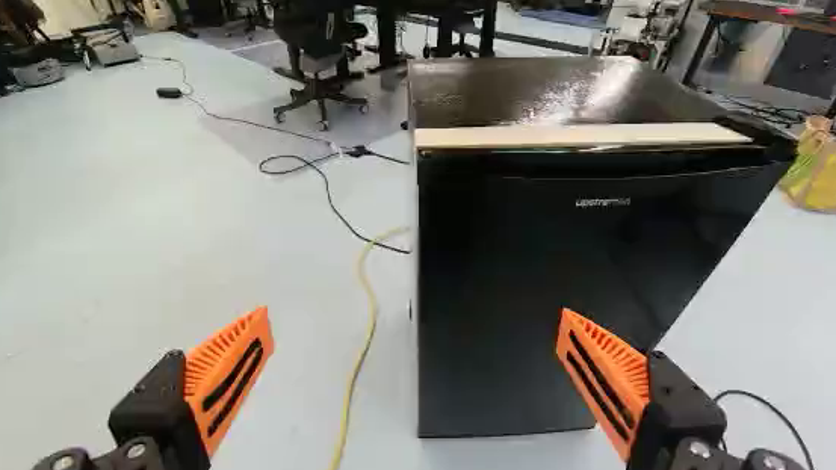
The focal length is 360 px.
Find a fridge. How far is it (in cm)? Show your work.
Position in the image: (567, 280)
Edge pixels: (415, 249), (736, 240)
Size in the image = sqrt((736 - 415)^2 + (249 - 240)^2) = 321 px
Real size ≈ 45.1 cm
Distance from the camera = focal length * real size / size in the image = 360 * 45.1 / 321 = 50.6 cm
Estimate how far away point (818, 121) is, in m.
1.799
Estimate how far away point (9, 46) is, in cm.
309.5
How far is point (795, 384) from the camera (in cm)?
101.4
